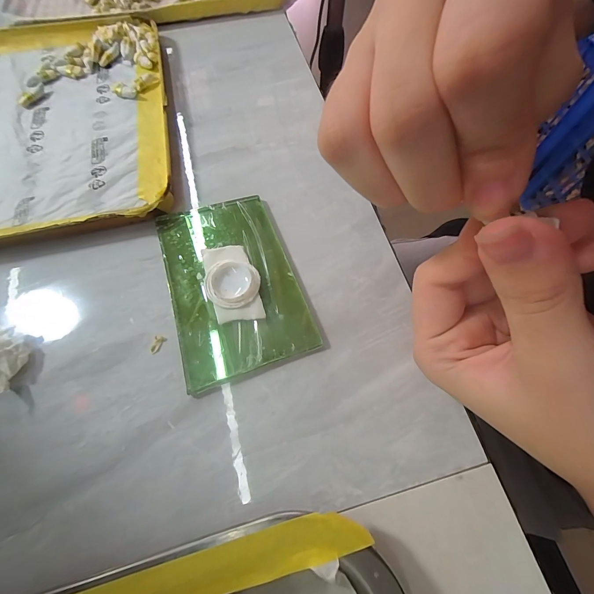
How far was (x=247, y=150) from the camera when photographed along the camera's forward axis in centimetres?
21.2

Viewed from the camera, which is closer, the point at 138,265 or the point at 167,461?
the point at 167,461

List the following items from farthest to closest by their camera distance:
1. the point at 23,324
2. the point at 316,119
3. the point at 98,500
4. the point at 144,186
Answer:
1. the point at 316,119
2. the point at 144,186
3. the point at 23,324
4. the point at 98,500

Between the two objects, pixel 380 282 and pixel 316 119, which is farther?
pixel 316 119

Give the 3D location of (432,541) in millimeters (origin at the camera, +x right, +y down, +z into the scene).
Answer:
(57, 102, 129)

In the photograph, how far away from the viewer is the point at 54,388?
0.150 m

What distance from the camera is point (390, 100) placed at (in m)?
0.074

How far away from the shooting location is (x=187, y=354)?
6.01 inches

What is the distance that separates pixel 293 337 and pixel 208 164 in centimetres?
13.4

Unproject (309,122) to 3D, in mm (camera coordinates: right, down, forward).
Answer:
(9, -124, 220)

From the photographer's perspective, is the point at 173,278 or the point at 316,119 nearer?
the point at 173,278

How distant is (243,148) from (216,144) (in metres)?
0.019

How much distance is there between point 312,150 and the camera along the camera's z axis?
21.1 centimetres

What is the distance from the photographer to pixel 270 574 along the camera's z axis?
0.348 feet

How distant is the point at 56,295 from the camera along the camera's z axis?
0.169m

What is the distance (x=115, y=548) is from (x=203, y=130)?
9.48 inches

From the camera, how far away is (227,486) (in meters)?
0.134

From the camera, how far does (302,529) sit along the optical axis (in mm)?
111

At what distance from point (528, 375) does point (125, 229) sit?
8.18 inches

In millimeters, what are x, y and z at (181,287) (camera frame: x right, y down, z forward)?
(-62, -5, 166)

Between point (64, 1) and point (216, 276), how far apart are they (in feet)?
1.078

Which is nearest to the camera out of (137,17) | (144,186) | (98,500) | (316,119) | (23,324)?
(98,500)

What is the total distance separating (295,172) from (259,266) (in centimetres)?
7.7
